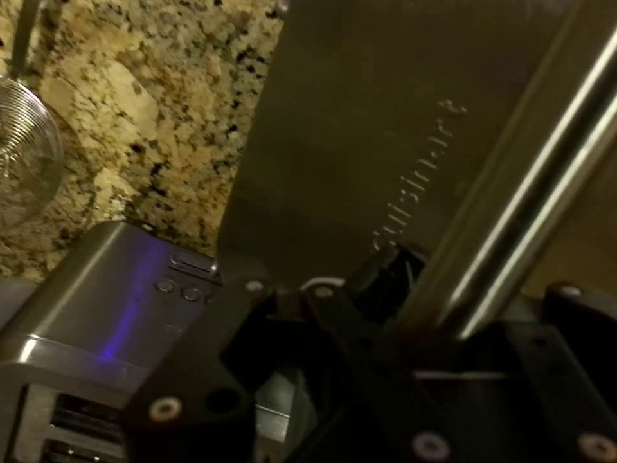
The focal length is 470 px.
**Find the distance between the surface at (68, 368) and the camera. Answer in a sentence.**
The camera is 0.33 m from the surface at (68, 368).

**Which is nearest the camera out of the surface at (42, 321) and the surface at (37, 229)? Answer in a sentence.**
The surface at (42, 321) is nearer.

**Determine the distance from the surface at (42, 321) to the surface at (37, 229). Tell me briefly.**
0.19 m

